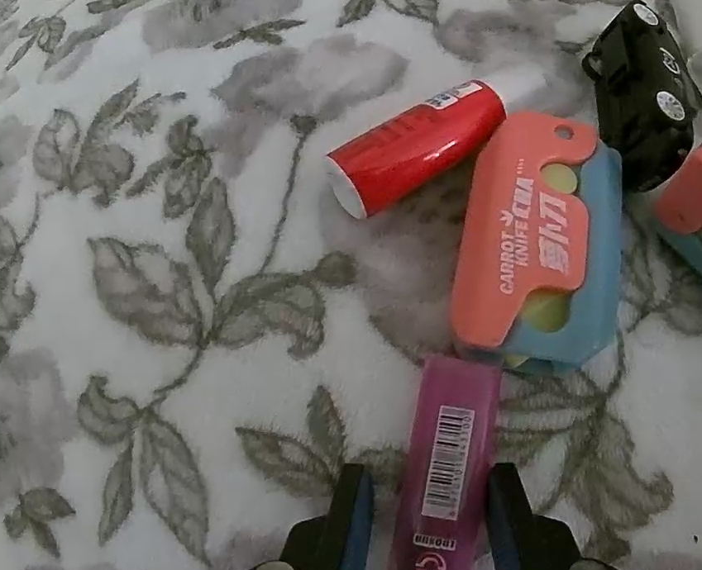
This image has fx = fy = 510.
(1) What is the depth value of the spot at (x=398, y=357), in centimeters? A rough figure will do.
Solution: 13 cm
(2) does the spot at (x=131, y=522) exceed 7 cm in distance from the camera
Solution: yep
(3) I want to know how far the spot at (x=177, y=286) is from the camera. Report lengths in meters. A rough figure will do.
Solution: 0.15 m
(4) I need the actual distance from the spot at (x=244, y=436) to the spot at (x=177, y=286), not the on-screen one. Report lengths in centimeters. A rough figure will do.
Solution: 5 cm
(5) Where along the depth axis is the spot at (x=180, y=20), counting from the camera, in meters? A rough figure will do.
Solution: 0.20 m
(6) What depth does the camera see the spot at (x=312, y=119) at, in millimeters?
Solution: 165 mm
